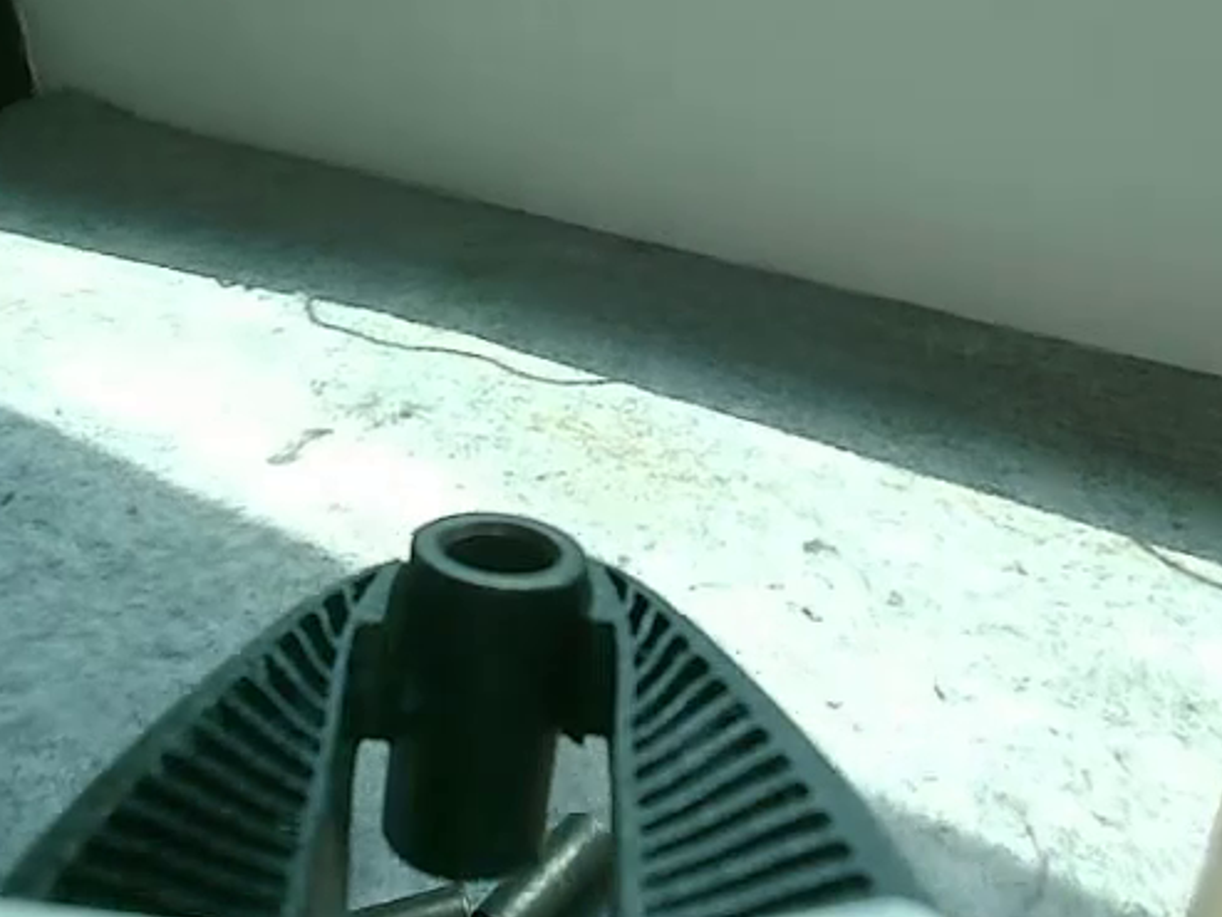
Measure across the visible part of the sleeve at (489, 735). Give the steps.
True span ≈ 3.9 cm
Edge pixels: (477, 877), (509, 517)
Span in pixels = √((509 - 477)² + (877 - 517)²) = 361 px
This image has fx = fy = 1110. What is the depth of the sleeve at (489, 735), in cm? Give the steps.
Distance from the camera = focal length × true span / span in pixels = 1110 × 3.9 / 361 = 12.0 cm
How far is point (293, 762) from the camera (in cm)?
9.3
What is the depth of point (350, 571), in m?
0.35
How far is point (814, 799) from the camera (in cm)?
8.8
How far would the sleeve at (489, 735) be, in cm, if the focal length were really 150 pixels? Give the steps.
Distance from the camera = focal length × true span / span in pixels = 150 × 3.9 / 361 = 1.6 cm
